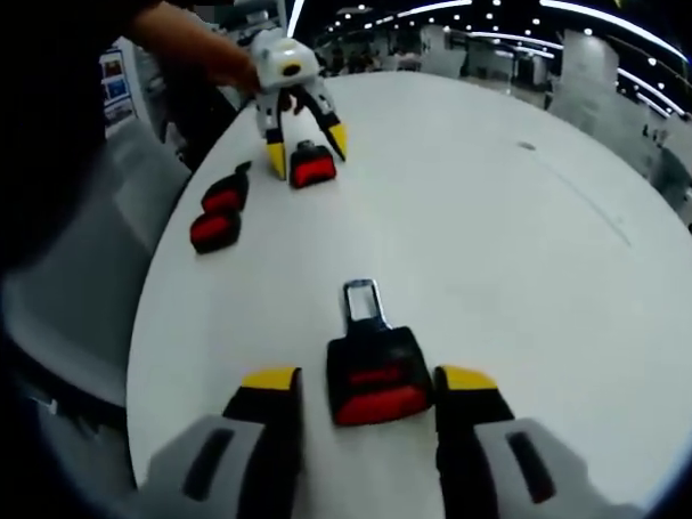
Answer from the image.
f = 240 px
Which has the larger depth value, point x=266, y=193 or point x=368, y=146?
Point x=368, y=146
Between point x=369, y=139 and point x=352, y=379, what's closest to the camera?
Point x=352, y=379
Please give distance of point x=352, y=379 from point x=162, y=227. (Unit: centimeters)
35.8 centimeters
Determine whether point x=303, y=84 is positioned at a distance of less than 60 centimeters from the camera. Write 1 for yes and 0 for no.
1
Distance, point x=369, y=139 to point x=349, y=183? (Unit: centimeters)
13.8 centimeters
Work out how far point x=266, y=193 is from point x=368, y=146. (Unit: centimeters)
16.4 centimeters
